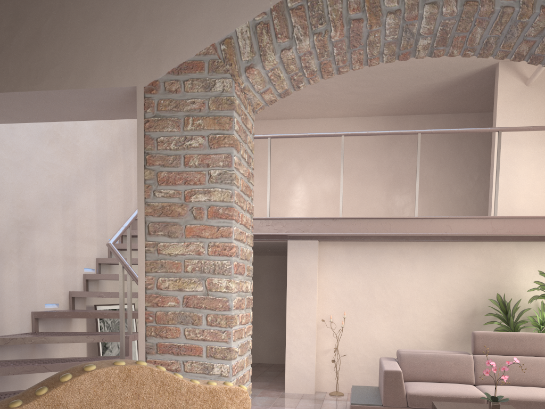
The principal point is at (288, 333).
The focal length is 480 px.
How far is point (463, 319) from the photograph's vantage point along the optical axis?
625cm

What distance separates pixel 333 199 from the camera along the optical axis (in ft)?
26.7

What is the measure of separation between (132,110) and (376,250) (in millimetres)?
4359

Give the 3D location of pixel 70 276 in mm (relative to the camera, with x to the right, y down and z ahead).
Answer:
(-2192, -570, 4845)

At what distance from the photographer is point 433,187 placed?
311 inches

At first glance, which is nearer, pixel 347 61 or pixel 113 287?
pixel 347 61

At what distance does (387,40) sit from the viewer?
2157mm

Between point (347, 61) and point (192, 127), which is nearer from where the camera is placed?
point (192, 127)

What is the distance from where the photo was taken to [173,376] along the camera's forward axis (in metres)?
0.74

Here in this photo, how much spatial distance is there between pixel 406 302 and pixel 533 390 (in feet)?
6.53

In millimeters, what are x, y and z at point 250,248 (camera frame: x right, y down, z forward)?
(-196, -437, 2497)

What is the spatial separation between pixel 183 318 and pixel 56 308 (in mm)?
3010

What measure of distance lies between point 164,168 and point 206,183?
21cm

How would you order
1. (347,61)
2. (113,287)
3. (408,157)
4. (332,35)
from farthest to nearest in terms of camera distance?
1. (408,157)
2. (113,287)
3. (347,61)
4. (332,35)

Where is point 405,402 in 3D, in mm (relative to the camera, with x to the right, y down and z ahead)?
(1162, 692, 4814)

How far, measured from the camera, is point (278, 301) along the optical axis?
9.02 m

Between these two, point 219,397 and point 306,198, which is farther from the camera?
point 306,198

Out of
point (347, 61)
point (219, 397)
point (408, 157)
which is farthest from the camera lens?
point (408, 157)

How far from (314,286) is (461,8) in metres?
4.45

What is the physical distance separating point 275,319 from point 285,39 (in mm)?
7091

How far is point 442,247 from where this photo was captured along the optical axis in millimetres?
6214

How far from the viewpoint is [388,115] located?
7901 millimetres

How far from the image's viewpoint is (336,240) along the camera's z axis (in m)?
6.36
